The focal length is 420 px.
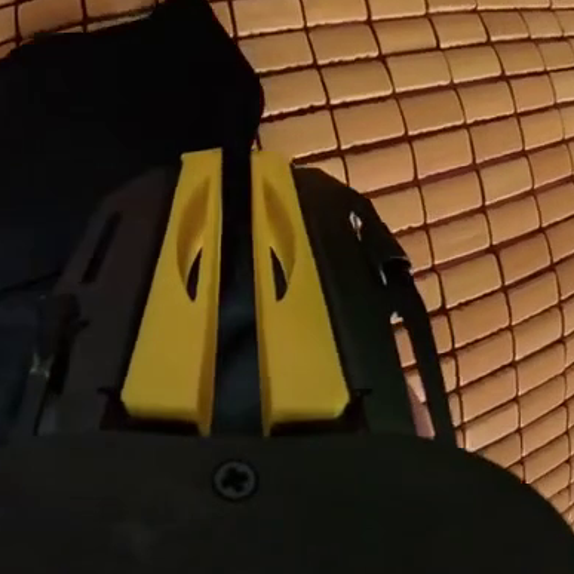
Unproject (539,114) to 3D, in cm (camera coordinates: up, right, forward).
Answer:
(9.7, 16.6, 23.0)

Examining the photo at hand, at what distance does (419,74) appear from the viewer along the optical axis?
210 mm

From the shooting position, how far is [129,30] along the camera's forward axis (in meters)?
0.171

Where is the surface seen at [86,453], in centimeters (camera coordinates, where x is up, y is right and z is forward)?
(-2.4, -2.6, 5.3)

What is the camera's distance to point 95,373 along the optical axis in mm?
67

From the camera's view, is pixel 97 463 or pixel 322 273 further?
pixel 322 273

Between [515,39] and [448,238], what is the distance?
0.146m

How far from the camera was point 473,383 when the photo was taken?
0.237 meters

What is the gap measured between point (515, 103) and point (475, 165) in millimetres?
54

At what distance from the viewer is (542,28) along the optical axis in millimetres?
227

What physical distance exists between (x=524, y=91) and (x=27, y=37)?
29.9 cm

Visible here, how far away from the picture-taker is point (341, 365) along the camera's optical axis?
0.243ft

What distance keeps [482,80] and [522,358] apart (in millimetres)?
169

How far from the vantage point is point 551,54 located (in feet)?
0.752

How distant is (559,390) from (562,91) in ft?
0.645

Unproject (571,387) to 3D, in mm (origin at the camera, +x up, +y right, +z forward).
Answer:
(-80, 190, 255)

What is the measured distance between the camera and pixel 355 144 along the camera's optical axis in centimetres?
20.7

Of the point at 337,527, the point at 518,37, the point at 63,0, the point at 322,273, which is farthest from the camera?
the point at 518,37

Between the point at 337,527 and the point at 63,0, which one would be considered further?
the point at 63,0

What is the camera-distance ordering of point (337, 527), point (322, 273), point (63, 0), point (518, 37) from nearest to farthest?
point (337, 527) → point (322, 273) → point (63, 0) → point (518, 37)

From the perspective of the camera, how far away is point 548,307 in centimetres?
24.4

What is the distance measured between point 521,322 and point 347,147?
150 mm

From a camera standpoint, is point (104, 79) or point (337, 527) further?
point (104, 79)
